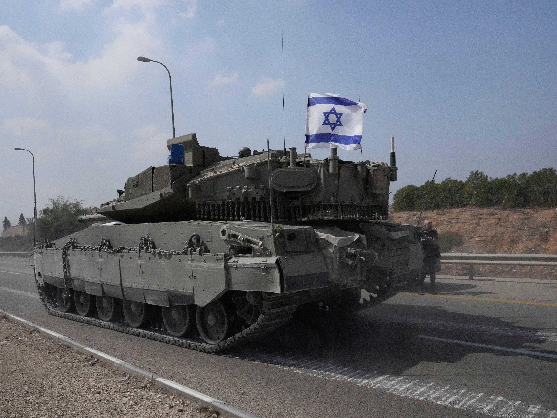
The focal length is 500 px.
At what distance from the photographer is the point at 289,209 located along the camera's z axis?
765 centimetres

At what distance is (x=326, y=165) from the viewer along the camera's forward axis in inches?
292

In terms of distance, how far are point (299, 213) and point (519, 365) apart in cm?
349

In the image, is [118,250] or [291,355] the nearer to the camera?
[291,355]

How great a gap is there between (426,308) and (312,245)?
167 inches

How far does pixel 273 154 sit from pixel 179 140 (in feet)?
7.61

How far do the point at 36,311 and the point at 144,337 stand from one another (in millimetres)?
4838

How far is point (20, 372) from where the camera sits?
619cm

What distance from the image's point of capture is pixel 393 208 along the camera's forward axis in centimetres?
2598

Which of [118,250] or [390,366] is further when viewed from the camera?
[118,250]

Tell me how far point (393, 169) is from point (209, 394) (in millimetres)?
5178

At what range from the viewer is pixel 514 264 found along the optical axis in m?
12.6

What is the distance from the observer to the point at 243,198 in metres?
7.56

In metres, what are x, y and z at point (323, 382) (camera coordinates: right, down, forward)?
(0.49, 1.88, 5.48)

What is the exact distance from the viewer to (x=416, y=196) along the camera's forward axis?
81.4 ft

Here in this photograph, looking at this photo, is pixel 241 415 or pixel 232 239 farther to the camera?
pixel 232 239

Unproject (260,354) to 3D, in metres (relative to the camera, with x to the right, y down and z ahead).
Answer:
(-0.24, 1.98, 6.86)

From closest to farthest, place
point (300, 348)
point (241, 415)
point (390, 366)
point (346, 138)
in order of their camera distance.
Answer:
point (241, 415)
point (390, 366)
point (300, 348)
point (346, 138)

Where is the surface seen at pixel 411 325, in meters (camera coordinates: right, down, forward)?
(2.15, 1.89, 8.18)

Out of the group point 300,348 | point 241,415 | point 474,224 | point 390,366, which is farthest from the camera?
point 474,224

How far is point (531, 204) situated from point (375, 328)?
15.9m

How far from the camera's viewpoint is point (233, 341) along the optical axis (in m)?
6.58

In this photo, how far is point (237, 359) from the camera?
664 cm
